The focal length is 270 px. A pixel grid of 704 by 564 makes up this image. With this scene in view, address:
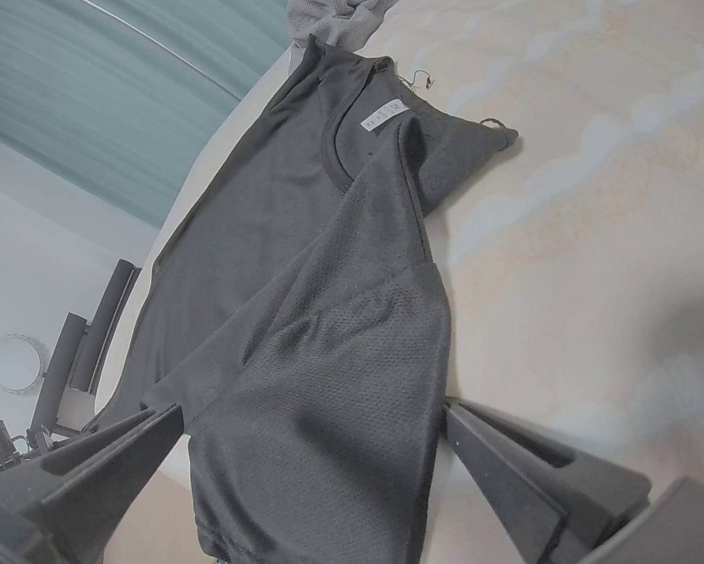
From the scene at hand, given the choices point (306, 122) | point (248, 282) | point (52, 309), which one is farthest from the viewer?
point (52, 309)

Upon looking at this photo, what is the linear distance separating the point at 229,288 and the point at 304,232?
92 mm

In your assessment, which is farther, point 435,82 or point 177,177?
point 177,177

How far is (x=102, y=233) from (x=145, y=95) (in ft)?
4.459

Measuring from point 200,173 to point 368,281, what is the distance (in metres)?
0.895

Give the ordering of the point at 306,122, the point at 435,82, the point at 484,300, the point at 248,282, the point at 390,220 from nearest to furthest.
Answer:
the point at 484,300 < the point at 390,220 < the point at 435,82 < the point at 248,282 < the point at 306,122

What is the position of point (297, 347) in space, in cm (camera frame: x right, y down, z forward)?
(-2.5, 3.1, 12.6)

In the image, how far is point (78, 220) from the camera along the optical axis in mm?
1622

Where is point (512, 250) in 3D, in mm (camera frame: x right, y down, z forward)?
(55, -10, 88)

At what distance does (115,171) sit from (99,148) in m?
0.256

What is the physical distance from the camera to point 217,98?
4.467 ft

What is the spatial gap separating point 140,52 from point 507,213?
6.735 ft

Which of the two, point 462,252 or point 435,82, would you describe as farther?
point 435,82

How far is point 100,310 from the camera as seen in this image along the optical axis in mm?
1604

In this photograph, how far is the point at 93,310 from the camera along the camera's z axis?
1673 mm

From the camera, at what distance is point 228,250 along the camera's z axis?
252 millimetres

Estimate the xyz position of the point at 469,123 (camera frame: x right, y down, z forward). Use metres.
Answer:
(0.061, -0.076, 0.120)

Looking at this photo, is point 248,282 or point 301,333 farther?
point 248,282

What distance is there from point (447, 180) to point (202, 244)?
321mm

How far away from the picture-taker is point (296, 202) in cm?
19.7

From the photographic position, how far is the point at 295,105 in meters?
0.295

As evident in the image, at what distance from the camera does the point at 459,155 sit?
0.112 meters

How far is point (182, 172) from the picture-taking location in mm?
1807
